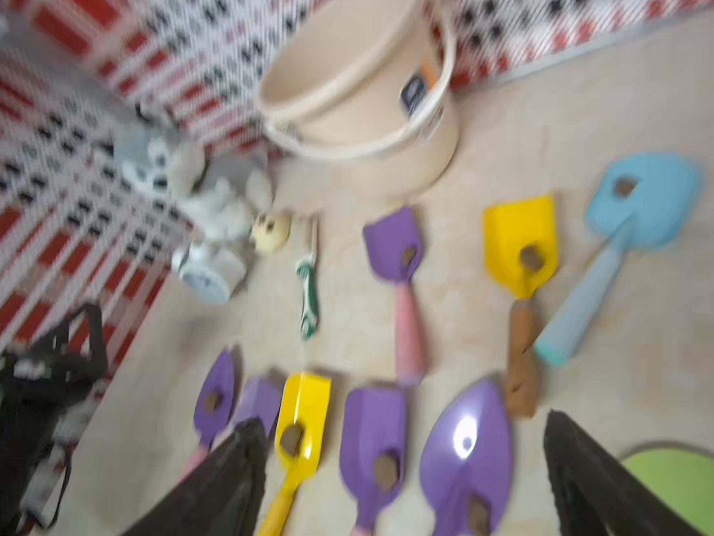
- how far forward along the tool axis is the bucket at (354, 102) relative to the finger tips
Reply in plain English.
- That'd be 27.5 centimeters.
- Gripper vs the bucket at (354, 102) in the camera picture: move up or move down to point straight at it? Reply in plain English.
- That's a move up.
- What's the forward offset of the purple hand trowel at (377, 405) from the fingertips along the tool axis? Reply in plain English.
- That'd be 15.5 centimeters.
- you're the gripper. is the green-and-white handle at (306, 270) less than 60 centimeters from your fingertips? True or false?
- True.
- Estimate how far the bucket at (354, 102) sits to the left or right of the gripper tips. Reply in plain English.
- Probably 4.7 centimeters to the left.
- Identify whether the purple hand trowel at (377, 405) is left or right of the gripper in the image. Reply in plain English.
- Left.
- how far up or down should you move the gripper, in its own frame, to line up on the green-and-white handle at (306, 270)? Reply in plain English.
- Go 13.6 centimeters down.
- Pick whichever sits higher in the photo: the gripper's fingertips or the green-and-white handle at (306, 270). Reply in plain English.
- In the photo, the green-and-white handle at (306, 270) appears higher than the gripper's fingertips.
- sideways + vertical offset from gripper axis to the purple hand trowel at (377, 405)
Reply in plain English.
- You'd move 2.5 centimeters to the left and 16.8 centimeters down.
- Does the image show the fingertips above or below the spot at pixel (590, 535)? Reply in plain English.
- In the image, the fingertips are above the spot at pixel (590, 535).
